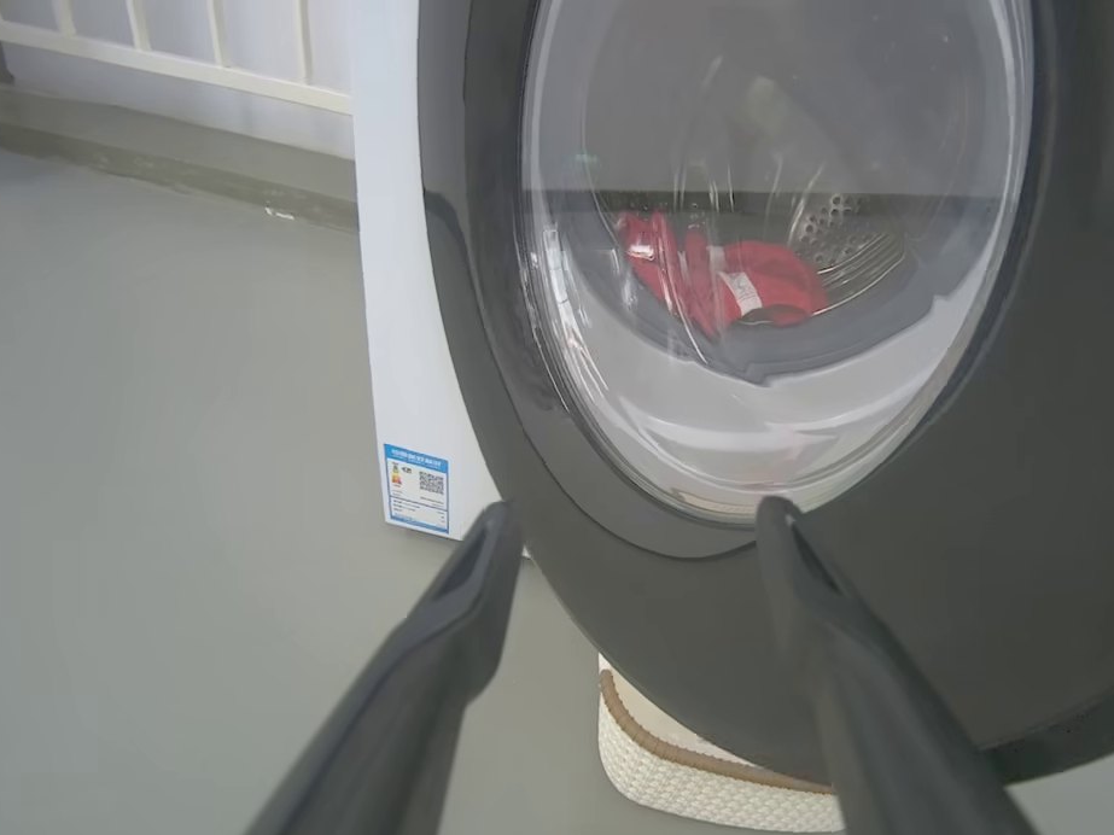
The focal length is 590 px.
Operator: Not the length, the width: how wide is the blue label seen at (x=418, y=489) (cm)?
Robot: 7.1cm
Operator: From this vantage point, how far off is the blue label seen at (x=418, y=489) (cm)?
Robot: 60.7cm
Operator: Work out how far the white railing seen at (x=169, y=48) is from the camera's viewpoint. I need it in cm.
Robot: 101.2cm
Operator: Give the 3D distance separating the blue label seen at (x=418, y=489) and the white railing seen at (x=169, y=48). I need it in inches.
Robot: 42.3in
